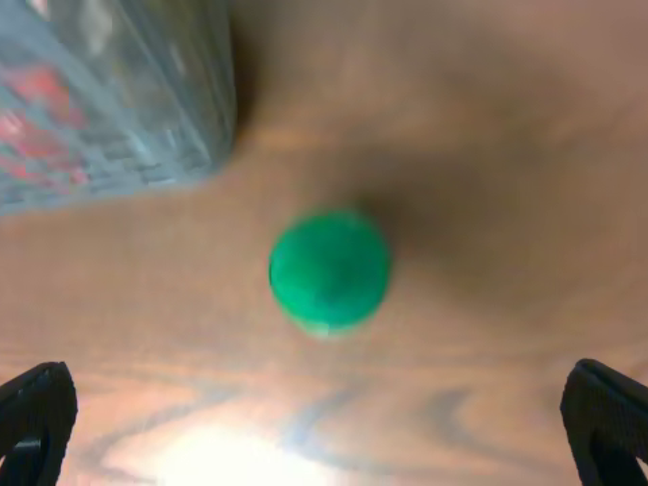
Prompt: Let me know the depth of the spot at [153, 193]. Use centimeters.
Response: 34.4

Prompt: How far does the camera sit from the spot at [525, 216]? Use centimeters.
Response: 31.7

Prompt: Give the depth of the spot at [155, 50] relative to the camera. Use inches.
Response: 7.4

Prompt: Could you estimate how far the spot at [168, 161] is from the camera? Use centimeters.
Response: 28.4

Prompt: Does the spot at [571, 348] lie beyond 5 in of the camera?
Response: yep

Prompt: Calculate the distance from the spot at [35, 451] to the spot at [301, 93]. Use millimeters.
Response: 320

